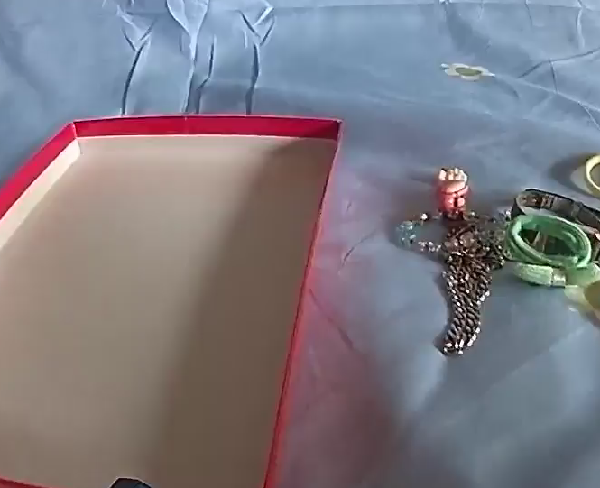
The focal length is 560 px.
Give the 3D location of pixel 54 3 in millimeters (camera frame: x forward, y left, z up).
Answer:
(547, 285, 277)

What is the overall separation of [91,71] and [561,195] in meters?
0.475

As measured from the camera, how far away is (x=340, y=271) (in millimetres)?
286

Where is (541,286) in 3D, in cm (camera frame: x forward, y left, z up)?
(26.3, -12.2, -2.0)

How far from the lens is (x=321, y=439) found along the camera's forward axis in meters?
0.202

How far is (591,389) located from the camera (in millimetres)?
196

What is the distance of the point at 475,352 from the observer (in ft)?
0.742

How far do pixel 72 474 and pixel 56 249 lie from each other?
16.0 cm

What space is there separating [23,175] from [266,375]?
23.8cm

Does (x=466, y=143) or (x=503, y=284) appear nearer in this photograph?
(x=503, y=284)

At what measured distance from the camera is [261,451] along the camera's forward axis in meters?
0.201

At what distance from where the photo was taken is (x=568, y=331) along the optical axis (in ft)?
0.757

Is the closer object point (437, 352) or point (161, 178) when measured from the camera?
point (437, 352)

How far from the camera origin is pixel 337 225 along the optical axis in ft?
1.061

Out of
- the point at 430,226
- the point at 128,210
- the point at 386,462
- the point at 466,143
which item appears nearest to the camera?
the point at 386,462

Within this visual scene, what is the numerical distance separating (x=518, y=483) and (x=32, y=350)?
22.9 centimetres

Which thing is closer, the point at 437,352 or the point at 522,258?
the point at 437,352

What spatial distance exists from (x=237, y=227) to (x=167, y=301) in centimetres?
6.7

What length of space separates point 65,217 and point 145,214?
2.30 inches

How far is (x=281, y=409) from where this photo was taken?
185mm

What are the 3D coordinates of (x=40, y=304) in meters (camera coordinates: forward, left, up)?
(0.281, 0.144, -0.028)

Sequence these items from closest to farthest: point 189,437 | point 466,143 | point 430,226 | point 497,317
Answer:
point 189,437 → point 497,317 → point 430,226 → point 466,143

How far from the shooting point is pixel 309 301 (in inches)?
10.60
